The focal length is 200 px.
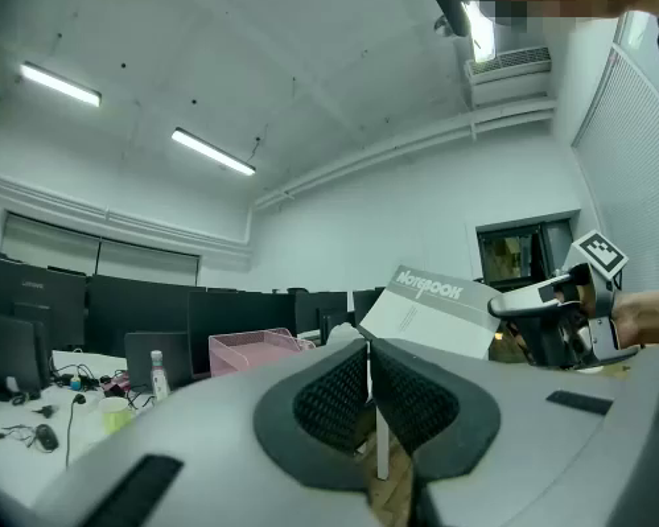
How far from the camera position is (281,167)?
3.250 metres

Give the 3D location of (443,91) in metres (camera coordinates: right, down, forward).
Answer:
(1.259, -2.014, 1.587)

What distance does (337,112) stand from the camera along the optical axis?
6.739ft

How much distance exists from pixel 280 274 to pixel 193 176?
7.489ft

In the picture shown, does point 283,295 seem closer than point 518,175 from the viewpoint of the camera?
Yes

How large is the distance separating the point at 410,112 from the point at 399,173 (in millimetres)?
834

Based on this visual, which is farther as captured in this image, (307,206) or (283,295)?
(307,206)

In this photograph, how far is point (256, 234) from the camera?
4104mm

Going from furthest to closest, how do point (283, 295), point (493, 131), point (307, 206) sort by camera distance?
point (307, 206) > point (493, 131) > point (283, 295)

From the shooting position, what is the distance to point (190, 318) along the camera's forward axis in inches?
25.86

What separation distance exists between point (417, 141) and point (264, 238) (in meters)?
3.173

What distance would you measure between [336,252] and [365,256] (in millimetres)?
470

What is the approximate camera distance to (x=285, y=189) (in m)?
3.061

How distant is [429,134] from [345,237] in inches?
66.21

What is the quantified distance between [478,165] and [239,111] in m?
3.023

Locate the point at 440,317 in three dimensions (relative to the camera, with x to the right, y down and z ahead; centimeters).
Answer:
(13.2, 6.9, 21.6)

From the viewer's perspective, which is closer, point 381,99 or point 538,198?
point 538,198

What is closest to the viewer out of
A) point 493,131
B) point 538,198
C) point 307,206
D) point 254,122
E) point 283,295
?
point 283,295

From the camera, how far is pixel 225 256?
12.040ft

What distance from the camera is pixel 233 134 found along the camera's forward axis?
245.4 cm

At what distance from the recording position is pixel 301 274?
10.336ft

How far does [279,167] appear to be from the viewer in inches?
126.99

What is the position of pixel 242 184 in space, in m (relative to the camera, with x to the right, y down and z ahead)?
(-1.707, -1.476, 3.580)
